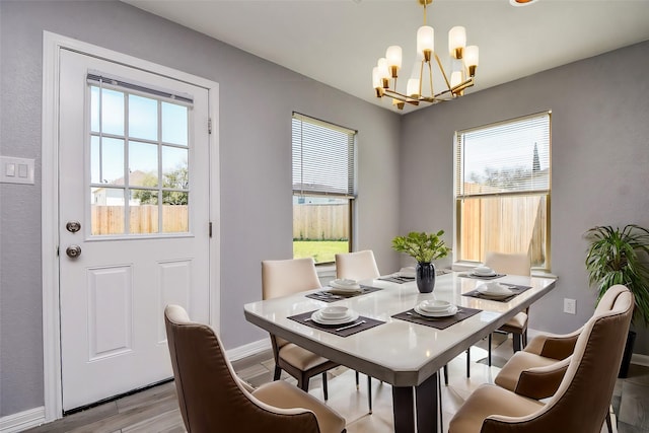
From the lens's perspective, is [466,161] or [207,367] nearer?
[207,367]

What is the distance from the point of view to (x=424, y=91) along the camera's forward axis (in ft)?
11.6

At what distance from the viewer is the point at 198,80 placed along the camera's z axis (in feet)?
8.16

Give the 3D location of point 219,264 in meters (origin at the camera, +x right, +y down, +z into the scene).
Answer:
(-0.85, 0.39, 2.60)

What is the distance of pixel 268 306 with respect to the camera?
5.10 ft

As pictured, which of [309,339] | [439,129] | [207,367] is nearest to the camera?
[207,367]

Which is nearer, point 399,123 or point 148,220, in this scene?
point 148,220

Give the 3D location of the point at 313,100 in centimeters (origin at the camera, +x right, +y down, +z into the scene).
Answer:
(-11, -121, 336)

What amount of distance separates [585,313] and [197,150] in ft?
11.8

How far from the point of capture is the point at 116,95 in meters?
2.13

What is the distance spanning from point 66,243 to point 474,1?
2998 millimetres

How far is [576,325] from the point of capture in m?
2.91

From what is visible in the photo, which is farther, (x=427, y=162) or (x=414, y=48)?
(x=427, y=162)

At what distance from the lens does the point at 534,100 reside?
3189mm

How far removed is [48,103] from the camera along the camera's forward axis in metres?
1.86

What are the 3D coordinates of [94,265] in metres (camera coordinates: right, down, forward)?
(-1.45, 0.31, 2.02)

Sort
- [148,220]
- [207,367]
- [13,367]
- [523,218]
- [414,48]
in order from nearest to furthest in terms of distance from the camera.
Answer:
[207,367] → [13,367] → [148,220] → [414,48] → [523,218]

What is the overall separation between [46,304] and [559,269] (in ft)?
13.1

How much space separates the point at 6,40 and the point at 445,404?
3.32 metres

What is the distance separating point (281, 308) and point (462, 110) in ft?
10.9

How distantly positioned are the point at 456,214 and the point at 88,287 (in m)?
3.62

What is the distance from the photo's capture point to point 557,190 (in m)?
3.05

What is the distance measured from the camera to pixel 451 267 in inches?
151
